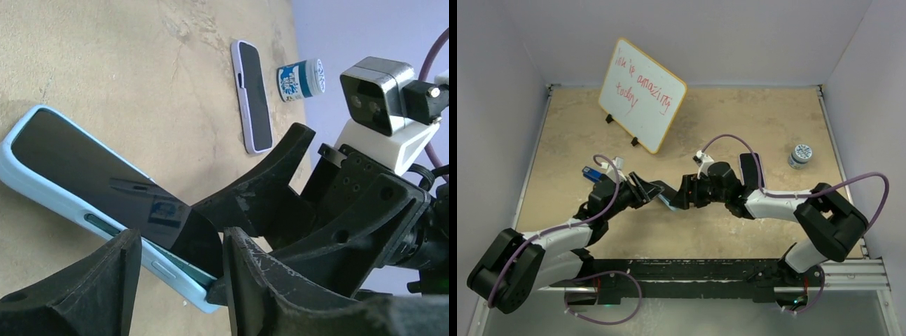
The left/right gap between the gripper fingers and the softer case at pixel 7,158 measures 75 millimeters to the left.
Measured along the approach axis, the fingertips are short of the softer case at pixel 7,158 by 18 millimeters.
